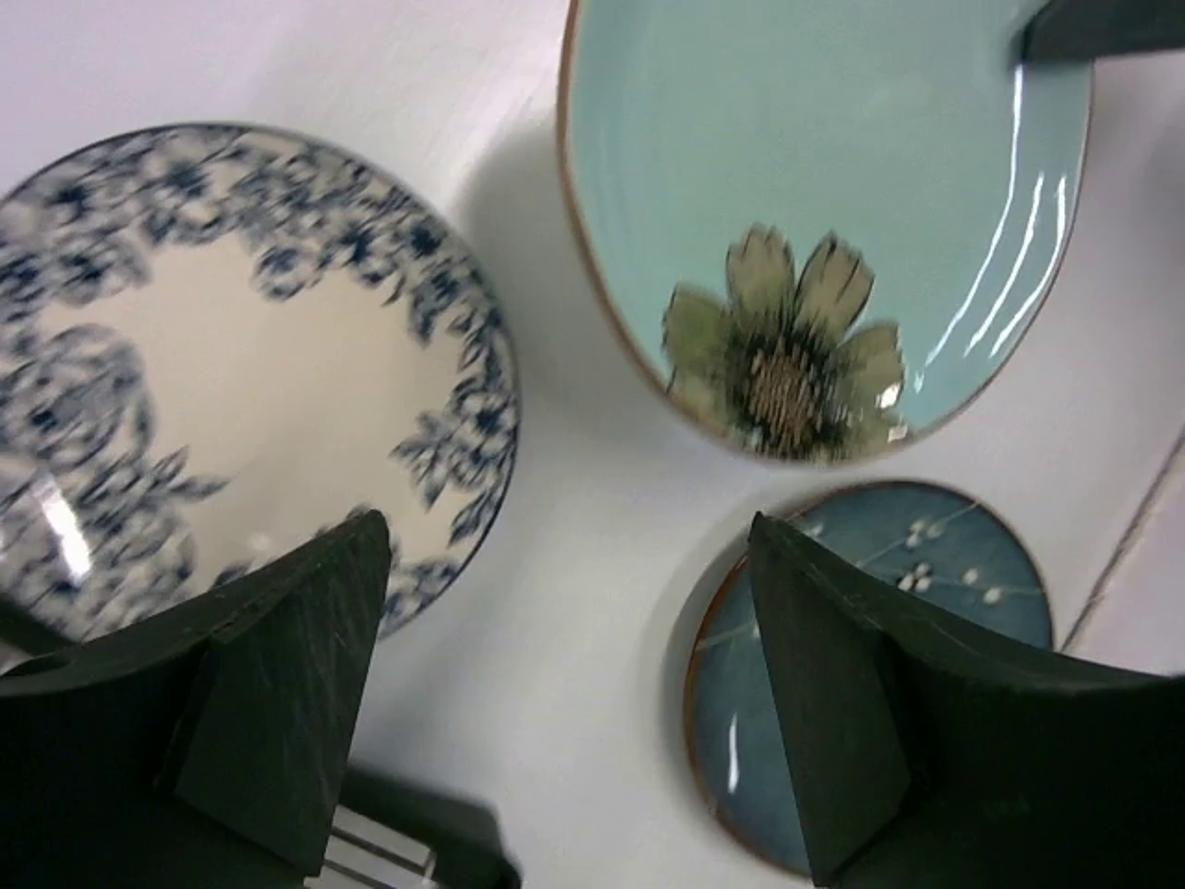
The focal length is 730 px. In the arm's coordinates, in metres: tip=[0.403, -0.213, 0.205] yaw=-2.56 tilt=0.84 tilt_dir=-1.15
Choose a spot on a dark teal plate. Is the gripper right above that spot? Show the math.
Dark teal plate: pixel (932, 541)
Going straight down, the gripper lands at: (515, 471)
Gap right in the image ~ 0.216 m
Gap up in the image ~ -0.043 m
Image right, in the arm's axes = (cos(yaw), sin(yaw)) = (cos(-2.56), sin(-2.56)) = (-0.836, -0.549)
Image up, in the arm's axes = (-sin(yaw), cos(yaw)) = (0.549, -0.836)
Move = gap right * image right + gap up * image up = 0.216 * (-0.836, -0.549) + (-0.043) * (0.549, -0.836) = (-0.204, -0.083) m
Goal = tip + move = (0.403, -0.213) + (-0.204, -0.083) = (0.199, -0.296) m
Distance to move = sqrt((-0.204)**2 + (-0.083)**2) = 0.220 m
Lined up (within 0.02 m)? 0.220 >= 0.02, so no
